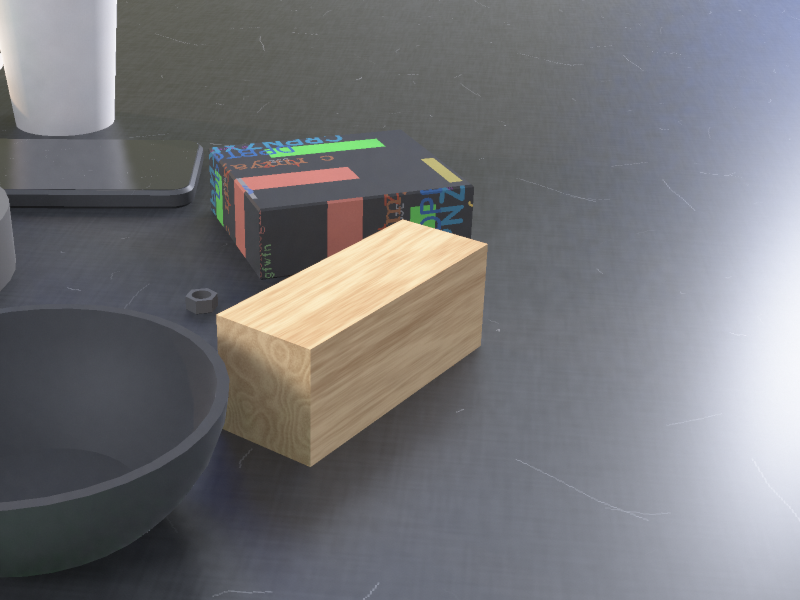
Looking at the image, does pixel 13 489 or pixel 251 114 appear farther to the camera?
pixel 251 114

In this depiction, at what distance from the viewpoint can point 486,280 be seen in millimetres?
441

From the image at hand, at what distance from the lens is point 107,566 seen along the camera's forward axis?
11.27 inches

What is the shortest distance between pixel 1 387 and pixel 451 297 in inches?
5.27

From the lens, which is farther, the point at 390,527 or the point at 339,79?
the point at 339,79

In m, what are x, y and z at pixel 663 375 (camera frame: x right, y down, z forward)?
(0.084, 0.024, 0.380)

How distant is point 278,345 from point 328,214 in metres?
0.124

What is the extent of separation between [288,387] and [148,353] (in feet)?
0.131

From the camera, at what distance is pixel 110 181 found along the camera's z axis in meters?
0.499

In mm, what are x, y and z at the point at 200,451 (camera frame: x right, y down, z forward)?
(-46, 35, 274)

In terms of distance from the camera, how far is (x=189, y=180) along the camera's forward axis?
503 mm

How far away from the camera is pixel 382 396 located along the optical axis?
1.146 ft

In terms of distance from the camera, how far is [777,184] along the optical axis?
54.6 centimetres

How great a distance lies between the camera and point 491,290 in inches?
17.06

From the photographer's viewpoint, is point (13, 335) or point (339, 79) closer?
point (13, 335)

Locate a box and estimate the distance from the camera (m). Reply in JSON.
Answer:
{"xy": [330, 195], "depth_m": 0.437}

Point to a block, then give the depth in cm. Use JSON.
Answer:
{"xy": [350, 338], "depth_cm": 32.6}

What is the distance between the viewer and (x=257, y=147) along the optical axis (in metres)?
0.484

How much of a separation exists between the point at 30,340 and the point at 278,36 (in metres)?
0.478
